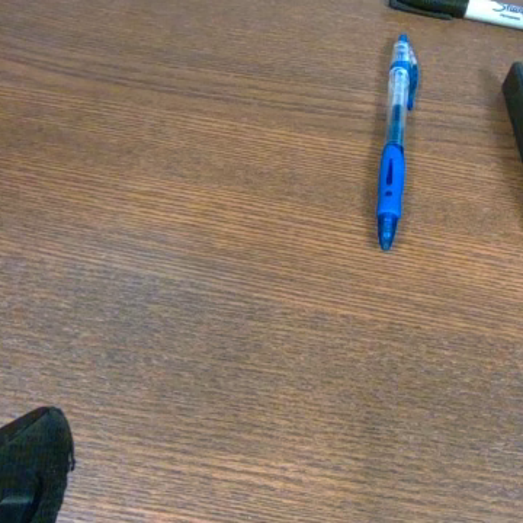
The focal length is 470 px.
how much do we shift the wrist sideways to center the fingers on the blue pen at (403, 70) Seen from the wrist camera, the blue pen at (403, 70) is offset from the fingertips by 5.3 cm right.
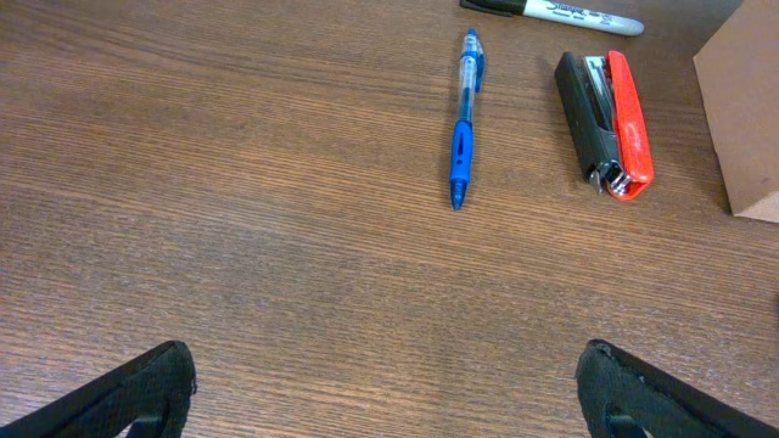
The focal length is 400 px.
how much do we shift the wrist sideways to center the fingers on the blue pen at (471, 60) Seen from the wrist camera, the blue pen at (471, 60) is offset from the fingertips by 5.3 cm right.
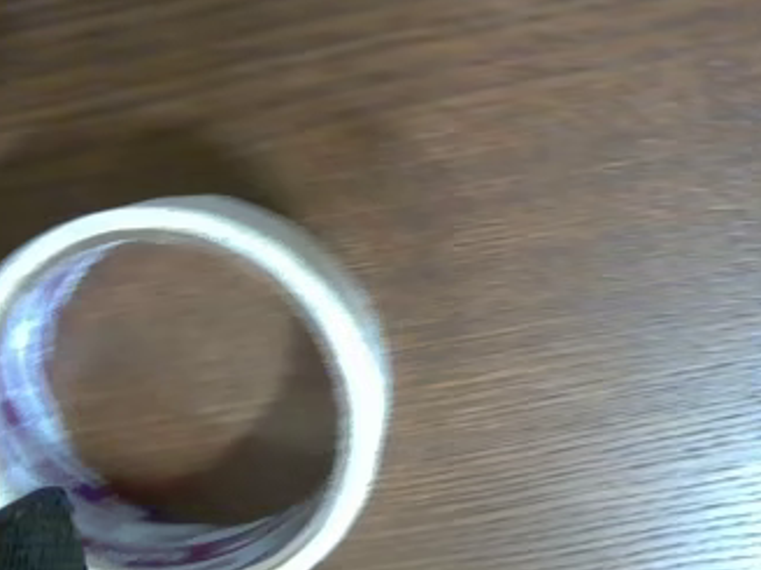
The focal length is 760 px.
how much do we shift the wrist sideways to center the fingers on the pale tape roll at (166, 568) Seen from the wrist camera, the pale tape roll at (166, 568) is offset from the fingertips by 6.6 cm left.
